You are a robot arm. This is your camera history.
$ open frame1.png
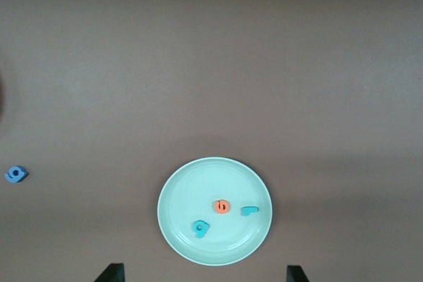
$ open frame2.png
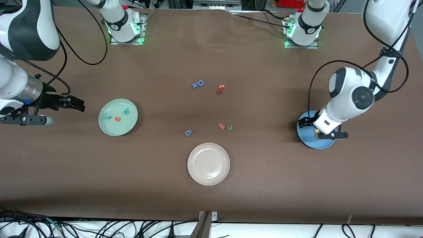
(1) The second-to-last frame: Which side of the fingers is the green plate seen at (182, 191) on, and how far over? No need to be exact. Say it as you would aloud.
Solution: Left sixty-four millimetres
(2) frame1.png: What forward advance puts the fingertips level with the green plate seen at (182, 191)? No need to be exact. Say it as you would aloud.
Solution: Three hundred twenty-six millimetres
